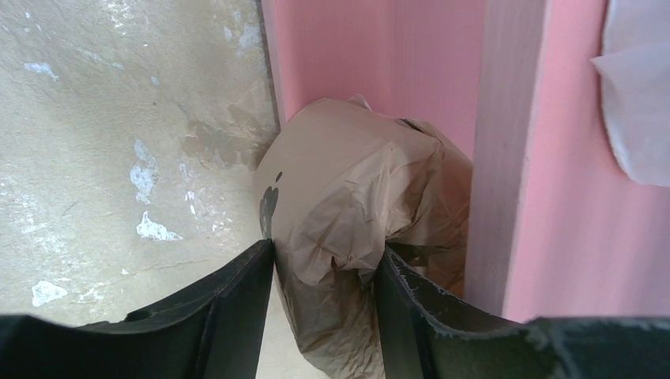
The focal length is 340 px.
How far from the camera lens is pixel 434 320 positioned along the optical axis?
0.07 meters

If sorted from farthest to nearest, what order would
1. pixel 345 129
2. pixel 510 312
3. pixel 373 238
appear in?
pixel 345 129, pixel 373 238, pixel 510 312

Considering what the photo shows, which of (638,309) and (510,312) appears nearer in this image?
(510,312)

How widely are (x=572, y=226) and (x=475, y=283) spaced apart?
0.105ft

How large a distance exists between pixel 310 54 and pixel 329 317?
16.1cm

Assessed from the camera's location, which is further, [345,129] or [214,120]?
[214,120]

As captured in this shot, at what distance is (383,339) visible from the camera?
0.11m

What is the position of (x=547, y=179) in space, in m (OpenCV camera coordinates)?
(0.051, -0.003, 0.083)

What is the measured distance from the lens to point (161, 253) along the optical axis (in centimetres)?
23.6

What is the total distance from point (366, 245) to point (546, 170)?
0.06m

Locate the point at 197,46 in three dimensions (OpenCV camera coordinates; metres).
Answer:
(-0.087, -0.089, 0.207)

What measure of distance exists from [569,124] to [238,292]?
0.309ft

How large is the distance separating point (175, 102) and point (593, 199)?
21.7cm

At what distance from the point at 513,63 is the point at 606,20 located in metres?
0.02

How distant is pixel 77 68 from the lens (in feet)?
0.60

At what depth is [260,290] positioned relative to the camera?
0.12 m

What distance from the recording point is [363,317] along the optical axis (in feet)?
0.44

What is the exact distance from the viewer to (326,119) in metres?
0.17

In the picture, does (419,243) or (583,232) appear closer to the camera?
(583,232)

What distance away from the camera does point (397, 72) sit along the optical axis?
0.25 m

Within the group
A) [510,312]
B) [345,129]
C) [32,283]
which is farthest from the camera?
[32,283]

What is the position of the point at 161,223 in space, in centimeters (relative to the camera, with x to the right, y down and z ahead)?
(-12.1, 2.2, 23.0)

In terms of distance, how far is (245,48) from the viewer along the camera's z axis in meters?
0.22
